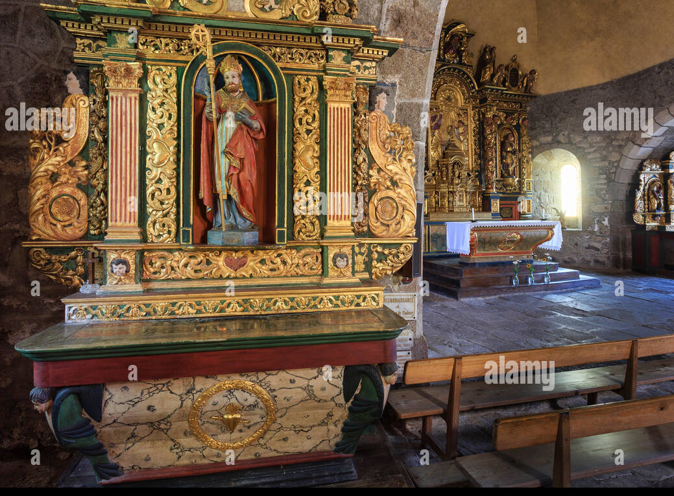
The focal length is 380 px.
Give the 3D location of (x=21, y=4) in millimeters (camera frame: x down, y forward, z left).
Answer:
(-1741, 2631, 2254)

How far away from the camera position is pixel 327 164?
2.65m

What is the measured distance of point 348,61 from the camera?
8.59 ft

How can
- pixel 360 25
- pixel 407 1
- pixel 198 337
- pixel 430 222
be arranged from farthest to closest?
pixel 430 222, pixel 407 1, pixel 360 25, pixel 198 337

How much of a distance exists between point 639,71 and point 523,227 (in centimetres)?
501

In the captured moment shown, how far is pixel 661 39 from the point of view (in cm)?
823

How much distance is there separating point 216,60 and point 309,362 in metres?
2.07

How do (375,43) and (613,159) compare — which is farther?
(613,159)

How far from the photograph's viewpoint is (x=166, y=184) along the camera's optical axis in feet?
8.15

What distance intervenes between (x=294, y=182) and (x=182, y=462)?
1820 mm

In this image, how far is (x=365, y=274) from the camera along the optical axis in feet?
9.02

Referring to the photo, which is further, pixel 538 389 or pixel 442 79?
pixel 442 79

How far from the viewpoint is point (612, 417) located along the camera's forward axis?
1846 mm

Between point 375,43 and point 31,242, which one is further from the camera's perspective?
point 375,43

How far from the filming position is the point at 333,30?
2.52 m

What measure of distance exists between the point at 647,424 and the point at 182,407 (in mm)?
2354

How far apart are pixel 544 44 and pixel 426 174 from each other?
522 centimetres

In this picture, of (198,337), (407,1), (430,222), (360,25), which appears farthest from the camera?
(430,222)

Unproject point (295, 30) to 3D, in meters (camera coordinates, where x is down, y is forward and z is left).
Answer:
(-1.47, 2.53, 0.28)

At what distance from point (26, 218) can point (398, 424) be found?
322cm

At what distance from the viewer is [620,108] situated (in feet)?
30.4

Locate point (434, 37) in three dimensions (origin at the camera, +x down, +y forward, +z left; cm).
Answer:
(-184, 331, -85)

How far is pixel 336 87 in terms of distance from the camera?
8.54 ft
